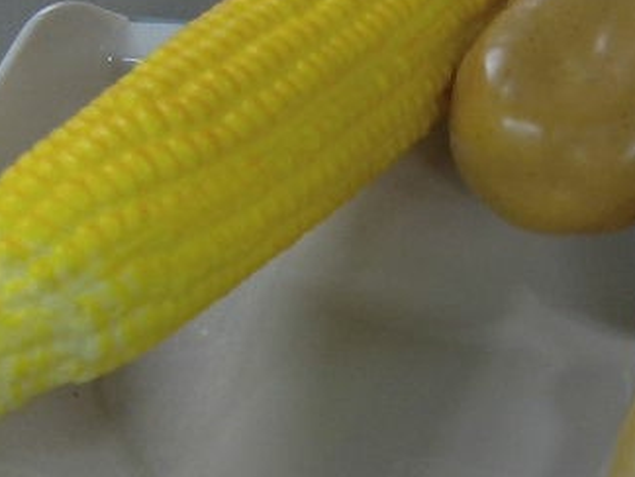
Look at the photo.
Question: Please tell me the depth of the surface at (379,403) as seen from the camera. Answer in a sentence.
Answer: I'd estimate 21.3 cm.

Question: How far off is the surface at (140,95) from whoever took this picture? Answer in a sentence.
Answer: I'd say 18.0 cm.

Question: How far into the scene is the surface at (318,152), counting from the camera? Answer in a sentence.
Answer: I'd say 18.7 cm.

